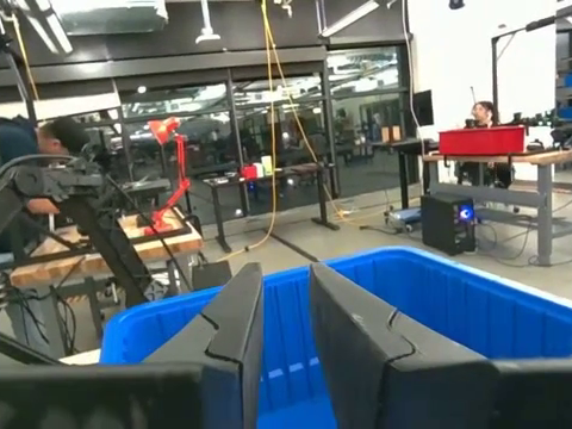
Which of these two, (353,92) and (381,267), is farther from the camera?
(353,92)

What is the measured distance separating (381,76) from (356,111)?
62.1 cm

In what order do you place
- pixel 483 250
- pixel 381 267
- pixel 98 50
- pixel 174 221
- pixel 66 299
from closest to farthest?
pixel 381 267 < pixel 66 299 < pixel 174 221 < pixel 483 250 < pixel 98 50

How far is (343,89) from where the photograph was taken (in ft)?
18.00

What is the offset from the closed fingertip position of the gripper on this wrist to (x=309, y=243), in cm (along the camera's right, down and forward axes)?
(24.6, 30.5, 425.1)

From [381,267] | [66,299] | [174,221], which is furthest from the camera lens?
[174,221]

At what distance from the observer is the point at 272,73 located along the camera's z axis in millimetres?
5207

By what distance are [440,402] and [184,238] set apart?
1.75 meters

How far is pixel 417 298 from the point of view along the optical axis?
0.58m

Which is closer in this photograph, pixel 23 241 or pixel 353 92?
pixel 23 241

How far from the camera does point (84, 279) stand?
5.224 ft

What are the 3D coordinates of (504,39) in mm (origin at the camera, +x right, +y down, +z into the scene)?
(2163, -1734, 3984)

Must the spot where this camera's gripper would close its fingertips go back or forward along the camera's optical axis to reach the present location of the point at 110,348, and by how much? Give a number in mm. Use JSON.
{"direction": "forward", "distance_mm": 288}

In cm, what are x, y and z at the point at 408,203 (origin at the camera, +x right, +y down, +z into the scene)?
(152.9, -14.4, 502.9)

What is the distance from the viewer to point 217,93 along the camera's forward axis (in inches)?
198.45

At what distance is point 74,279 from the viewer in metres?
1.57

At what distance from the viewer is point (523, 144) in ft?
10.43

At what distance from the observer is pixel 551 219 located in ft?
10.23

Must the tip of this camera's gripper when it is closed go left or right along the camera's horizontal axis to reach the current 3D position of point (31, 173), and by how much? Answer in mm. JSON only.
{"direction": "left", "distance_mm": 310}

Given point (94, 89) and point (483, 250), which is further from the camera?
point (94, 89)

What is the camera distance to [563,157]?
3006mm

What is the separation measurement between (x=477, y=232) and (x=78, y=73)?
190.34 inches

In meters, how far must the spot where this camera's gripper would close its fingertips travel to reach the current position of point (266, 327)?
0.47

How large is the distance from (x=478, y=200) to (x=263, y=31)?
344.5cm

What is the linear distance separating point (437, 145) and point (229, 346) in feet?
14.38

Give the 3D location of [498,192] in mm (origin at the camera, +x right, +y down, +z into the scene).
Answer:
(1773, -185, 3375)

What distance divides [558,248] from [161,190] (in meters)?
3.31
